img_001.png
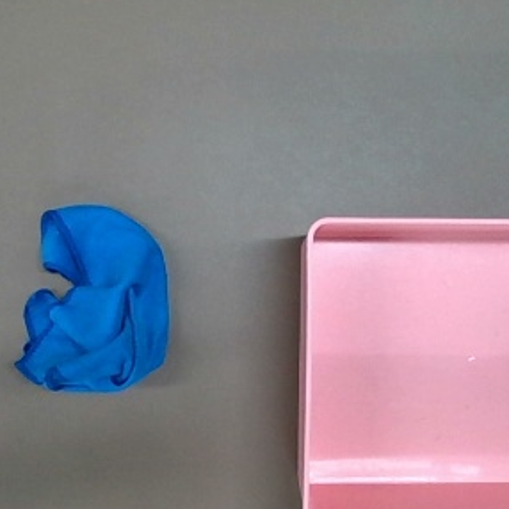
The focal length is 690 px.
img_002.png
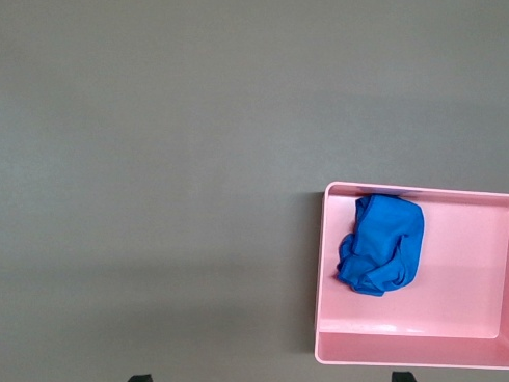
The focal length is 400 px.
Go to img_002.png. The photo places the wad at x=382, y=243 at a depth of 58 cm.
